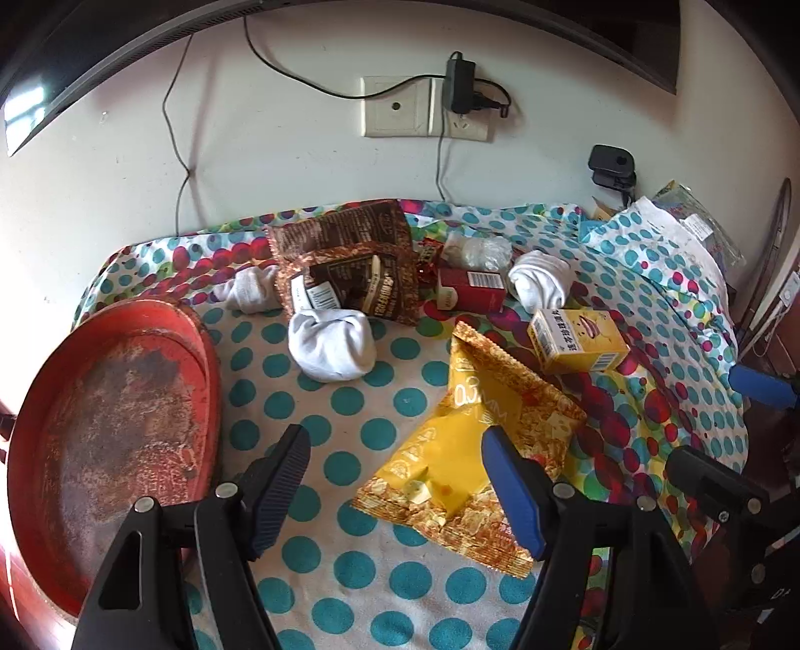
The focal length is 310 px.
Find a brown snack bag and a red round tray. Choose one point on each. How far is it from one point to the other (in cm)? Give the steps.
Brown snack bag: at (351, 258), depth ≈ 22.6 cm
Red round tray: at (137, 366), depth ≈ 22.9 cm
Difference across the image ≈ 24.4 cm
Depth difference = 22.9 − 22.6 = 0.3 cm
Straight-line distance = √(difference across the image² + depth difference²) = √(24.4² + 0.3²) = 24.4 cm
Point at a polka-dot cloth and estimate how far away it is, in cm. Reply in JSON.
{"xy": [345, 578], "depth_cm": 13.9}
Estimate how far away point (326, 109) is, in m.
0.291
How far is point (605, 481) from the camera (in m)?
0.164
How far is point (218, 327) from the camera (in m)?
0.267
